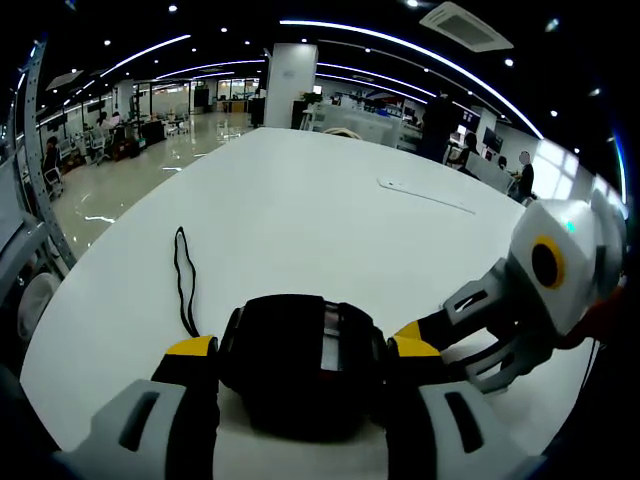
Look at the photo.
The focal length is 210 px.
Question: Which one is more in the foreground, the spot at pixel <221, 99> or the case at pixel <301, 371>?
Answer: The case at pixel <301, 371>

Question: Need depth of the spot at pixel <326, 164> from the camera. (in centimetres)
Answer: Around 50.3 centimetres

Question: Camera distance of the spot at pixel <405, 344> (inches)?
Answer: Around 3.5 inches

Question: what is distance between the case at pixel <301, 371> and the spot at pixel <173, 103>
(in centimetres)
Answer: Around 650.5 centimetres

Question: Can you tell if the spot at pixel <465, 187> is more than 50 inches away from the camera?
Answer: No

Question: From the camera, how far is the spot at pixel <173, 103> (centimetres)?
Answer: Around 382.7 centimetres

